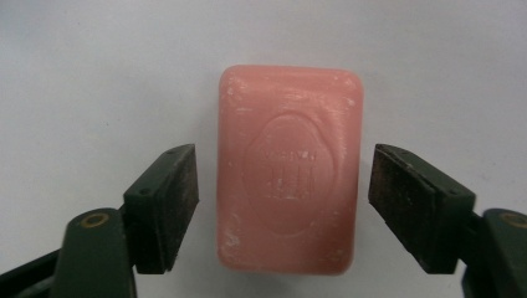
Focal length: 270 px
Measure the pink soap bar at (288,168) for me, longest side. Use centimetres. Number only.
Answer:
7.2
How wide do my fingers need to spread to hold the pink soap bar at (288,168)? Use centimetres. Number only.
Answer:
4.9
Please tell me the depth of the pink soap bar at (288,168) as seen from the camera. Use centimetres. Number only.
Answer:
9.2
